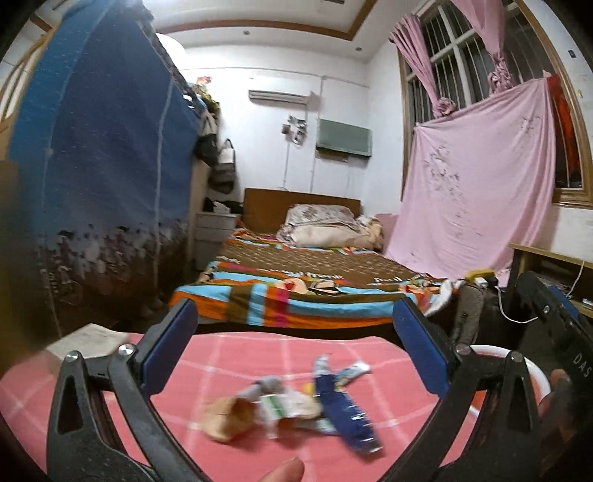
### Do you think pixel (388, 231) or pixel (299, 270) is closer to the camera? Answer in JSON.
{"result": "pixel (299, 270)"}

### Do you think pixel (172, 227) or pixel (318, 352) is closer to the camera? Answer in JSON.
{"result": "pixel (318, 352)"}

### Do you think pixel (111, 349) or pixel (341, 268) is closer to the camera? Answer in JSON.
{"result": "pixel (111, 349)"}

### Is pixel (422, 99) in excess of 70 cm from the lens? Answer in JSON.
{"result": true}

